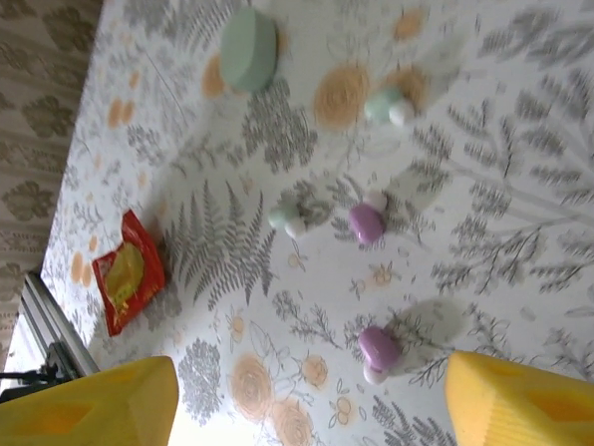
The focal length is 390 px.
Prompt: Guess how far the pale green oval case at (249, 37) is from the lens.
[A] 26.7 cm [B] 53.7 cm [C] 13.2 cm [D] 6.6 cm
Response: [A] 26.7 cm

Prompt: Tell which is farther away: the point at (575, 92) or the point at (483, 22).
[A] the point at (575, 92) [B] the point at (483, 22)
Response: [B] the point at (483, 22)

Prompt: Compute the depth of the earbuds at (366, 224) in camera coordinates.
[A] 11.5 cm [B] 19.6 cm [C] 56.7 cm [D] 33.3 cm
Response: [B] 19.6 cm

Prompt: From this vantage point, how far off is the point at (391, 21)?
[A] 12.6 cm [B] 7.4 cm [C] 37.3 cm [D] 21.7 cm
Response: [D] 21.7 cm

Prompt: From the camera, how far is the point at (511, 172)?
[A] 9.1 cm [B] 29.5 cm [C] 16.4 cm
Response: [C] 16.4 cm

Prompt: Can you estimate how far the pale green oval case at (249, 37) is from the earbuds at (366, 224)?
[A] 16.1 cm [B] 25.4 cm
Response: [A] 16.1 cm

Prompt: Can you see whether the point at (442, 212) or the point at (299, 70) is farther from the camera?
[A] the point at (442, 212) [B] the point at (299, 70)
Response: [B] the point at (299, 70)

